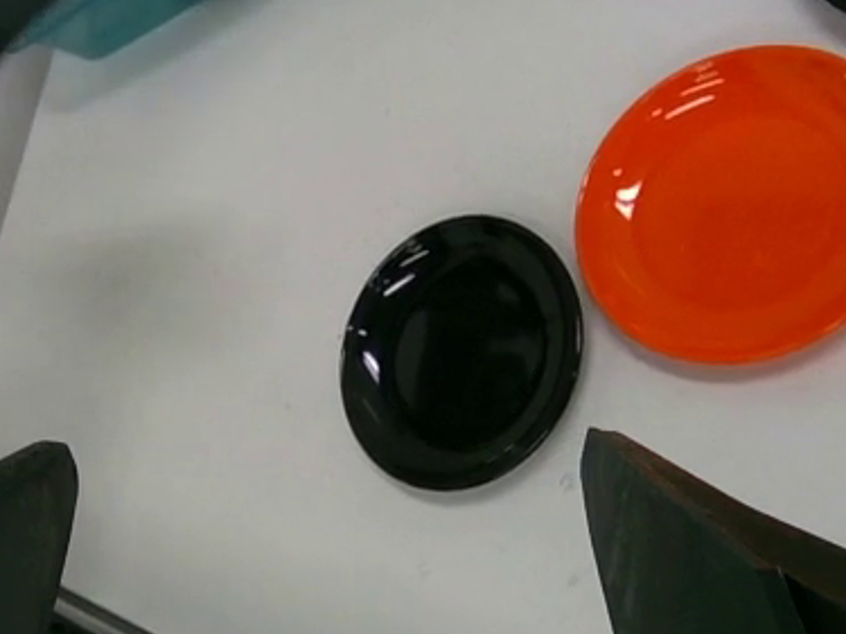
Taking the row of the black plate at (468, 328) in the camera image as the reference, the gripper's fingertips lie below it.
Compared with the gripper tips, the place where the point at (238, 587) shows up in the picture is lower.
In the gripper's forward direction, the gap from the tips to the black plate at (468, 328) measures 23.6 cm.
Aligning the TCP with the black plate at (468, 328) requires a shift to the right.
